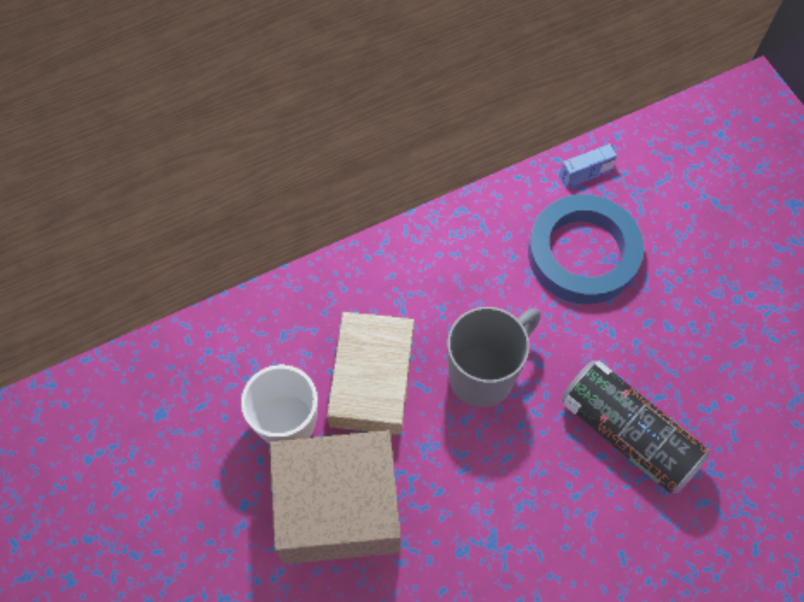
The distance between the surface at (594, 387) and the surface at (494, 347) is 0.112 m.
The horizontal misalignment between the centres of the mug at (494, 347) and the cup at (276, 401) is 0.192 m.
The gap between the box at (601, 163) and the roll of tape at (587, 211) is 0.021 m.
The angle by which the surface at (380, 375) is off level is 0°.
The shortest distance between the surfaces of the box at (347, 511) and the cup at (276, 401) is 0.005 m.
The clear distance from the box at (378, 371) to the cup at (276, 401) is 0.009 m.
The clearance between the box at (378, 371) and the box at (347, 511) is 0.018 m.
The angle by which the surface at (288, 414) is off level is 0°.
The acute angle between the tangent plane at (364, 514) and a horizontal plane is 0°.
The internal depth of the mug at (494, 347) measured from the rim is 0.080 m.
